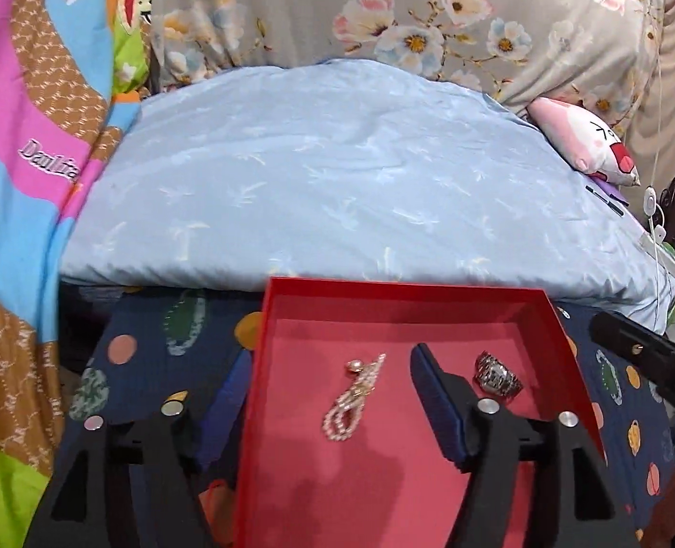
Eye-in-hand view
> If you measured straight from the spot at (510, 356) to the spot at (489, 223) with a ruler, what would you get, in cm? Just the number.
15.8
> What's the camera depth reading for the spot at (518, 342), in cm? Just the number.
23.8
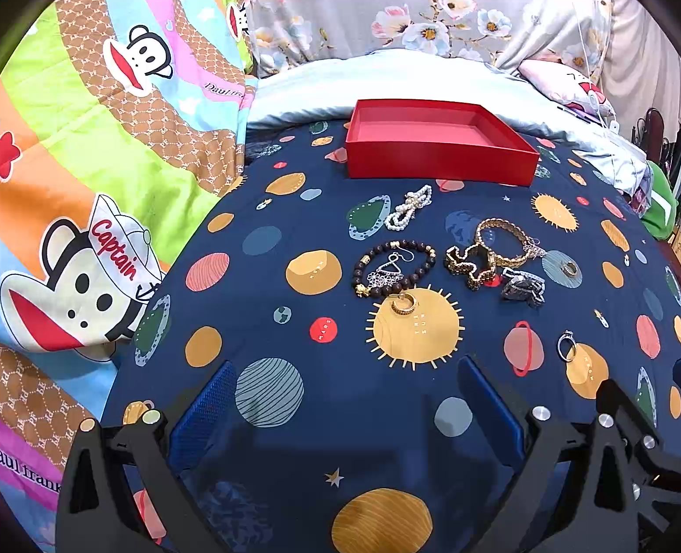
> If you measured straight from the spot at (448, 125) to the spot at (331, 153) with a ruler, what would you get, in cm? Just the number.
24.4
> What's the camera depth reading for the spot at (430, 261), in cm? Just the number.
21.2
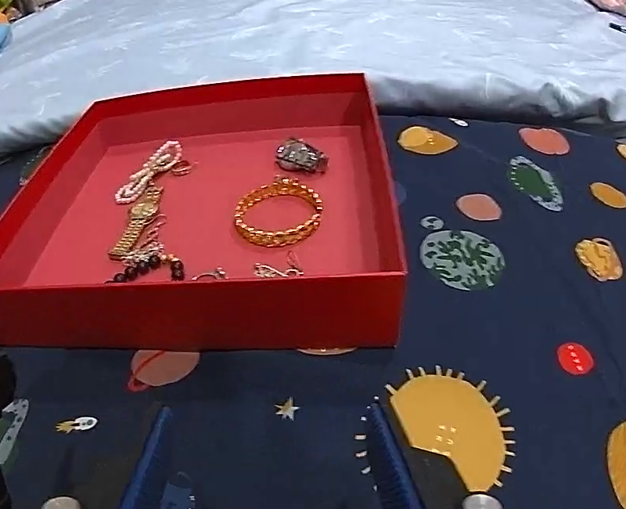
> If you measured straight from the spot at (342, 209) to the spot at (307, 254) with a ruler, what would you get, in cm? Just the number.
4.8
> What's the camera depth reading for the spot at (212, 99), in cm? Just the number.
39.5
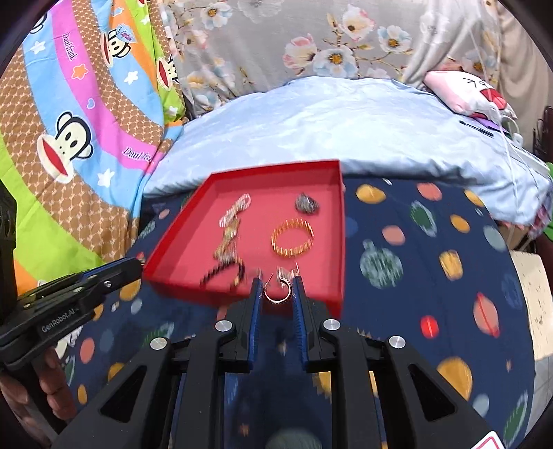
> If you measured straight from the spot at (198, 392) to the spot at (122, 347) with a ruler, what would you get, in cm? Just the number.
28.0
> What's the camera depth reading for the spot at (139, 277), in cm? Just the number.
14.9
